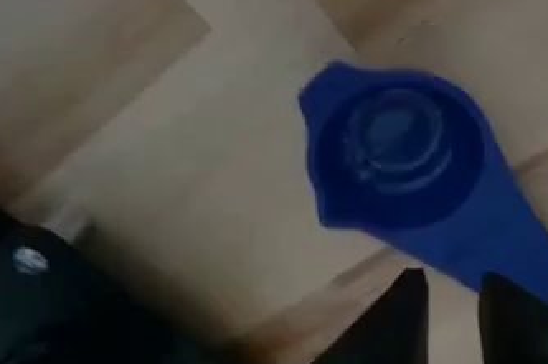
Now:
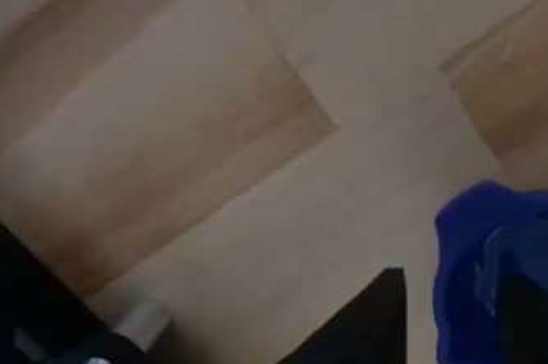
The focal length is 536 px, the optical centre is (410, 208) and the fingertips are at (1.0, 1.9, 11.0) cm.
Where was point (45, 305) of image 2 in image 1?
out of view
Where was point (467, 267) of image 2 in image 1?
[334, 138]
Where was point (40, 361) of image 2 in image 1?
out of view
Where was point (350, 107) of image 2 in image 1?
[221, 10]
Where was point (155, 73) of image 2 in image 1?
out of view
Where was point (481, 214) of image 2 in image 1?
[335, 90]
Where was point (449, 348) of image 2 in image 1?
[329, 207]
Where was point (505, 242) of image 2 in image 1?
[366, 117]
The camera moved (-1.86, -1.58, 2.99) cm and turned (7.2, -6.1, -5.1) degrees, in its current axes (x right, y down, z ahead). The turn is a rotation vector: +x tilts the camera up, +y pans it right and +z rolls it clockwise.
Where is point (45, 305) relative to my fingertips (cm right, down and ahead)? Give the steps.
Match in image 1: out of view, so can't triangulate
Depth by eye ≈ 15.3 cm
Right of the camera ≈ -10.6 cm
Down from the camera ≈ 2.8 cm
Offset = (right, down, depth) - fingertips = (-10.6, 2.8, 15.3) - (1.0, 1.9, 11.0) = (-11.6, 0.9, 4.3) cm
Between the fingers? no
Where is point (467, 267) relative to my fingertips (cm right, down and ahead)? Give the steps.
Match in image 1: (334, 138)
Lens distortion: small
With the camera's turn undone = (334, 138) rotated by (-7.2, 6.1, 5.1) degrees = (395, 202)
Parallax in x = 395 - 467 = -72 px
Pixels from centre = 395 - 410 = -15 px
Depth = (focal length × move right - pixels from centre × move ahead) / parallax = (536 × (-1.86) - (-15) × 2.99) / (-72) = (-996.96 - (-44.85)) / (-72) = -952.11 / (-72) = 13.2 cm
Right of the camera = (x - centre x) × depth / focal length = (467 - 410) × 13.2 / 536 = 1.4 cm
Down from the camera = (y - centre y) × depth / focal length = (267 - 208) × 13.2 / 536 = 1.5 cm
Offset = (right, down, depth) - fingertips = (1.4, 1.5, 13.2) - (1.0, 1.9, 11.0) = (0.4, -0.4, 2.2) cm
Between the fingers? no
